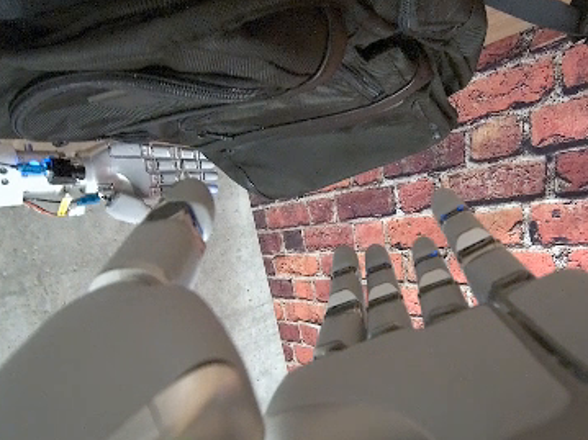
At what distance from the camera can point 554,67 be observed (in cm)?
51.8

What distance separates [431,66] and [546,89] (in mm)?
325

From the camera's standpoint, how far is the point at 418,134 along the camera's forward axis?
0.426m

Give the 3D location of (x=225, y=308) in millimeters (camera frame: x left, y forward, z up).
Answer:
(220, 1224, -271)

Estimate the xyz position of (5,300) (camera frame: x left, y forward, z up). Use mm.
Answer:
(651, 907, -172)

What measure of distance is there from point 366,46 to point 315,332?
897mm

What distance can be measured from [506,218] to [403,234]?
0.216 meters

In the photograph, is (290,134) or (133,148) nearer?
(290,134)

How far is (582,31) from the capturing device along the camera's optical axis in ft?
1.060

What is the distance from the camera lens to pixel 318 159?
19.29 inches

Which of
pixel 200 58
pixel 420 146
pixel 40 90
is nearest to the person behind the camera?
pixel 200 58

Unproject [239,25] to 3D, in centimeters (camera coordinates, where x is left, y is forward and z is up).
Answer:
(2.2, 16.4, 7.6)

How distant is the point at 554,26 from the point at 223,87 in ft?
1.113

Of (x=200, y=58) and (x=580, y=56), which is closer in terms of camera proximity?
(x=200, y=58)

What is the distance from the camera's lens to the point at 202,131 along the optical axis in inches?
16.83

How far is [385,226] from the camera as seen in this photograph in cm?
78.8

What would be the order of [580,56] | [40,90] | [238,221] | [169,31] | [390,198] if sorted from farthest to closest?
[238,221] → [390,198] → [580,56] → [40,90] → [169,31]

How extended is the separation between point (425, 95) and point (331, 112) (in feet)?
0.301

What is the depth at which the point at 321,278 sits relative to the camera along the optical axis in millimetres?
992

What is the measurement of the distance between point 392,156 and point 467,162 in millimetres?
250

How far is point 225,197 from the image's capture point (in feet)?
4.090

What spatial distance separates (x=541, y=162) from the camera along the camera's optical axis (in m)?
0.533

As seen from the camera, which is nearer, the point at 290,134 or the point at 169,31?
the point at 169,31
